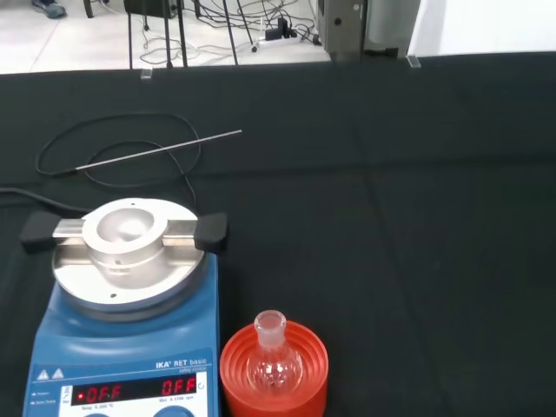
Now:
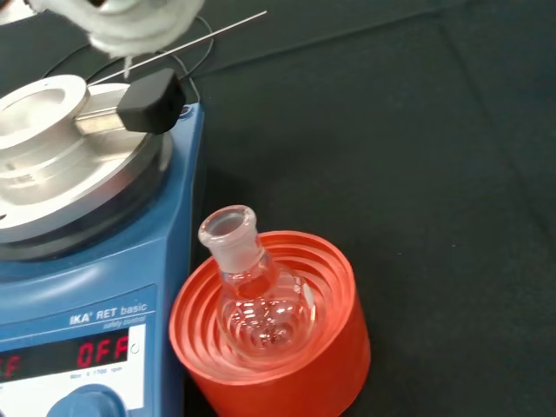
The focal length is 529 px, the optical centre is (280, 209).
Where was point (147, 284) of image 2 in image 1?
[205, 347]
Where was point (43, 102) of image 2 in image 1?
[133, 217]
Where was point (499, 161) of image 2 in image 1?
[396, 284]
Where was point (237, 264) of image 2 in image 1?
[270, 344]
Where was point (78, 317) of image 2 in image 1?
[161, 363]
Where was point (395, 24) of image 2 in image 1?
[335, 167]
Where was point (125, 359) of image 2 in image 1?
[195, 392]
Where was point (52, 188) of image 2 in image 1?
[141, 278]
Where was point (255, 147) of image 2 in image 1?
[242, 246]
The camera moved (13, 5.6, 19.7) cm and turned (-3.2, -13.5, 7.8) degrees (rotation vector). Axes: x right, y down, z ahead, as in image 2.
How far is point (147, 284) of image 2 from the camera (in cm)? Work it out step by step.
Same point in image 1: (205, 347)
Lens distortion: small
Corrected for the turn = (205, 347) rotated by (3.2, 13.5, -7.8) degrees = (347, 316)
Parallax in x = 347 - 147 = 200 px
Pixels from centre = 347 - 280 = 67 px
Depth = (focal length * move right - pixels from centre * move ahead) / parallax = (529 * 13 - 67 * 19.7) / 200 = (6877 - 1319.9) / 200 = 5557.1 / 200 = 27.8 cm
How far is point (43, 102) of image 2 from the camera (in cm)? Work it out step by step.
Same point in image 1: (133, 217)
Lens distortion: small
Corrected for the turn = (133, 217) rotated by (3.2, 13.5, -7.8) degrees = (261, 199)
Parallax in x = 261 - 43 = 218 px
Pixels from centre = 261 - 280 = -19 px
Depth = (focal length * move right - pixels from centre * move ahead) / parallax = (529 * 13 - (-19) * 19.7) / 218 = (6877 - (-374.3)) / 218 = 7251.3 / 218 = 33.3 cm
